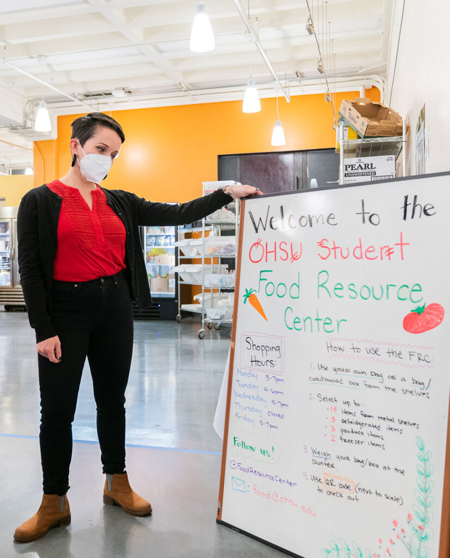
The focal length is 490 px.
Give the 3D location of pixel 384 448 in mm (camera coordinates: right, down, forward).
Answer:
(480, 509, 1479)

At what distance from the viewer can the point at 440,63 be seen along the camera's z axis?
2217mm

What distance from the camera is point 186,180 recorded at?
30.0ft

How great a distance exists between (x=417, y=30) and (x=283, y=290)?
7.41 ft

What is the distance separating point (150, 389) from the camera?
4.12 m

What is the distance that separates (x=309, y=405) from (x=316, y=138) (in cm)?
755

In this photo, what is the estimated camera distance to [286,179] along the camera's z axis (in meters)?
8.74

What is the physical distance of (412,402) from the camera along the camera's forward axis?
1434 millimetres

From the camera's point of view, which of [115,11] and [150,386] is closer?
[150,386]

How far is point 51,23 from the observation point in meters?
6.59

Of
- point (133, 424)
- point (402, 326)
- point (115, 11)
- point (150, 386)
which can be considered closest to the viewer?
point (402, 326)

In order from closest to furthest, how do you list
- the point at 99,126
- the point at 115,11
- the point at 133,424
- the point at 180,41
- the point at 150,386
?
the point at 99,126, the point at 133,424, the point at 150,386, the point at 115,11, the point at 180,41

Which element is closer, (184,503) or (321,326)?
(321,326)

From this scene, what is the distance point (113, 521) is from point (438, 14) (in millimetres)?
2593

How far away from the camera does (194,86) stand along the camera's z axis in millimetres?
8617

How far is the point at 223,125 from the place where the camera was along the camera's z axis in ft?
29.4

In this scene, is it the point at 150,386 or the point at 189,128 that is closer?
the point at 150,386

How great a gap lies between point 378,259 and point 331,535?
0.89 m

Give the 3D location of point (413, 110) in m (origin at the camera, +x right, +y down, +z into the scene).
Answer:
(1.33, -1.19, 3.49)

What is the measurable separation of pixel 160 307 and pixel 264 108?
13.2 feet

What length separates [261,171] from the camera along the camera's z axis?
28.9 ft

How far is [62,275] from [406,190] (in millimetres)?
1255

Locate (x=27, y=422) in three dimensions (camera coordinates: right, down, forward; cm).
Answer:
(-131, 95, 327)
